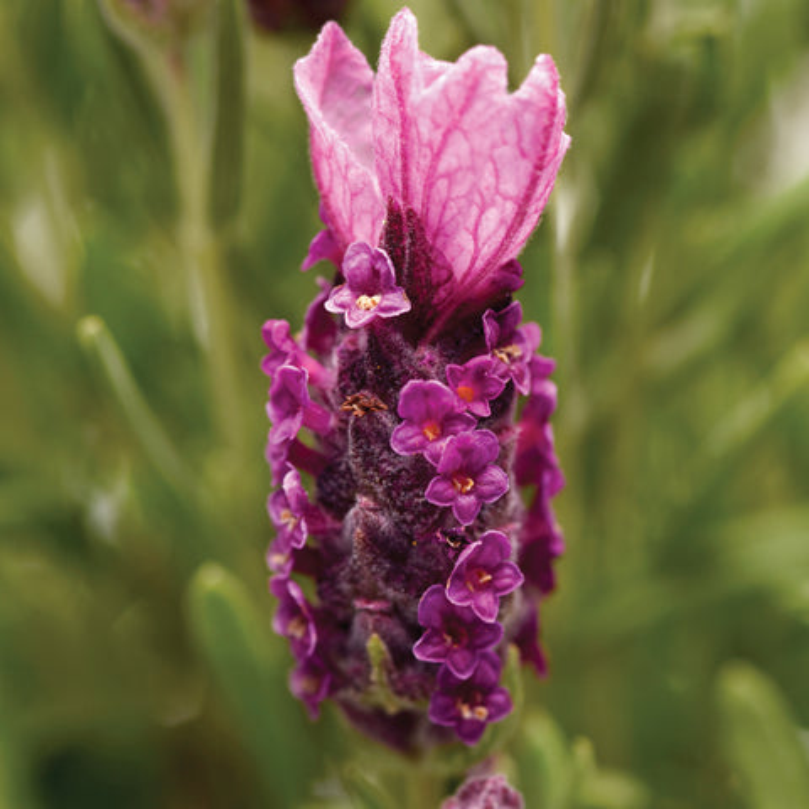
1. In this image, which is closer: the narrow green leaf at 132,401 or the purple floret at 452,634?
purple floret
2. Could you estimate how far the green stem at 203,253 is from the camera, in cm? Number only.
17.0
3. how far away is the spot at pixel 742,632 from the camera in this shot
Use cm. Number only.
19.0
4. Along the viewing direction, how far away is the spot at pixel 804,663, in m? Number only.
0.181
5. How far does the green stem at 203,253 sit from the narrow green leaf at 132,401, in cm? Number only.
2.4
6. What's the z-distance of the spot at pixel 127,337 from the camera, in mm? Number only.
180
